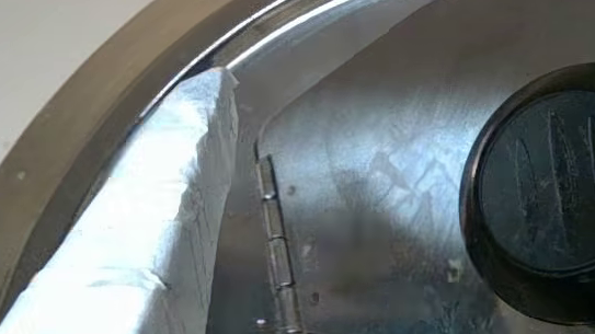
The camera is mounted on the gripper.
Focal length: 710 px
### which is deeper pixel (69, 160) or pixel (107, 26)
pixel (107, 26)

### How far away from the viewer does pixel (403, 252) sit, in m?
0.130

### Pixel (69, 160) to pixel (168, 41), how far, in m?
0.047

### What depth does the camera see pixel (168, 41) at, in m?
0.228

